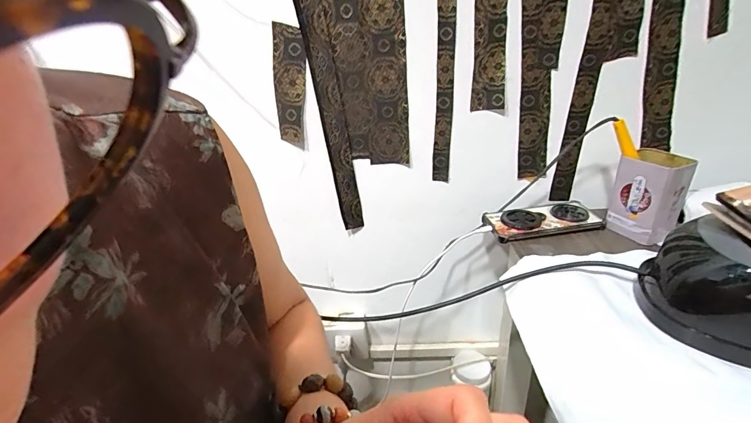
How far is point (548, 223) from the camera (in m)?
0.583
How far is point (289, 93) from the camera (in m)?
0.577
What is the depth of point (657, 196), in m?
0.501
